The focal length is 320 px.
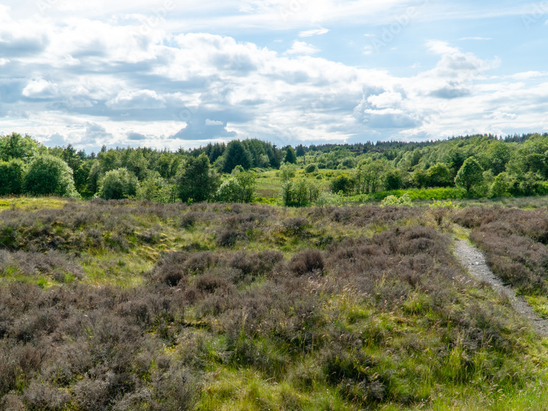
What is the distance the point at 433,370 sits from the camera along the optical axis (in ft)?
20.3

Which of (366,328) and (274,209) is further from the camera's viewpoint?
(274,209)

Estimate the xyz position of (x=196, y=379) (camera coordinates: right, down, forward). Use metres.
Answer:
(-1.29, 2.87, 5.18)

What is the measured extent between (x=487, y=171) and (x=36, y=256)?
8325 cm

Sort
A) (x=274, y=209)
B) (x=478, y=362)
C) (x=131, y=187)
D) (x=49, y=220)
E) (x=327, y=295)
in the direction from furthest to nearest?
(x=131, y=187), (x=274, y=209), (x=49, y=220), (x=327, y=295), (x=478, y=362)

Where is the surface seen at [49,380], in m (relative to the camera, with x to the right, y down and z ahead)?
(-3.38, 2.63, 4.51)

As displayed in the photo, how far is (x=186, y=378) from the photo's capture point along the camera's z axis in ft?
16.5

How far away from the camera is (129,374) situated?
4.89 meters

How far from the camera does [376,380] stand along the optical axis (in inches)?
226

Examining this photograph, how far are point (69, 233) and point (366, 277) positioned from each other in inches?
560

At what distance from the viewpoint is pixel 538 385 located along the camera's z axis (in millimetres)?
6122

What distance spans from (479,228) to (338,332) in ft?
51.6

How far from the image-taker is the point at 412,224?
19.6 m

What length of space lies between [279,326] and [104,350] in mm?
3332

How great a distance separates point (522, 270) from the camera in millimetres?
11918

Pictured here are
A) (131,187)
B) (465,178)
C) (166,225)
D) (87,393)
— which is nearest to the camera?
(87,393)

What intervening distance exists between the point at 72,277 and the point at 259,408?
9.87 meters

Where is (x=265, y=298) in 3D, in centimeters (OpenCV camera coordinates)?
(-24, 228, 781)

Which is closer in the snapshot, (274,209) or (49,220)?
(49,220)

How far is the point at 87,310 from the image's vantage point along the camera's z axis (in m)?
7.17

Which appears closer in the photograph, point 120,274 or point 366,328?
point 366,328

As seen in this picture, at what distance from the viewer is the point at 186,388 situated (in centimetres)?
474

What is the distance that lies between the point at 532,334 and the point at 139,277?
12.8 meters
